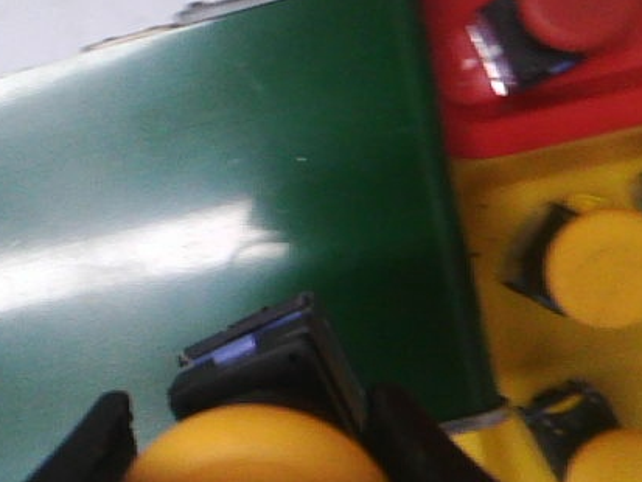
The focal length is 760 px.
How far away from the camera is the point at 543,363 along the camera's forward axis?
0.324m

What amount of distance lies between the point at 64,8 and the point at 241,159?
0.128 m

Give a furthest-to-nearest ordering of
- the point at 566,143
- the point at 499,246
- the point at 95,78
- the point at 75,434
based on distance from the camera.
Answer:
the point at 499,246 > the point at 566,143 > the point at 95,78 > the point at 75,434

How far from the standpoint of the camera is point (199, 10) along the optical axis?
0.819 ft

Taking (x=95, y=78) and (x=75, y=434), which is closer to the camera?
(x=75, y=434)

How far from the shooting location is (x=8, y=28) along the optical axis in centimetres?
31.7

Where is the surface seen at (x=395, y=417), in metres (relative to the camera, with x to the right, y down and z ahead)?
(0.010, 0.023, 0.102)

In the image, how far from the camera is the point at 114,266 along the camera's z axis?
25.1 cm

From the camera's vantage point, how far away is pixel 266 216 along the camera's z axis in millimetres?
252

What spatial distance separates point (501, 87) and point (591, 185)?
54mm

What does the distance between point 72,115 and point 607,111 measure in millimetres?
190

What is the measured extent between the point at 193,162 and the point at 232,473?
176mm

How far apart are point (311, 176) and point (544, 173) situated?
11.4 centimetres

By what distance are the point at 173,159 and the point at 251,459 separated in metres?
0.177

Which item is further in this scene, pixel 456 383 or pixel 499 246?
pixel 499 246

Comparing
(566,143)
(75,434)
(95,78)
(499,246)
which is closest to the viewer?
(75,434)

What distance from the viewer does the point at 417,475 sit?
89mm

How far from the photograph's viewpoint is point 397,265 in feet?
0.831

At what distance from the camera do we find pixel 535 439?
299 millimetres

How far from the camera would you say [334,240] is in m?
0.253

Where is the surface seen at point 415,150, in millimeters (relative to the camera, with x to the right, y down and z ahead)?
(30, -29, 253)

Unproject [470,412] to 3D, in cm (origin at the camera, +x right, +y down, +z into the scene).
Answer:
(4.8, 5.6, 25.5)

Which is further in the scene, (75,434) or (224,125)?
(224,125)
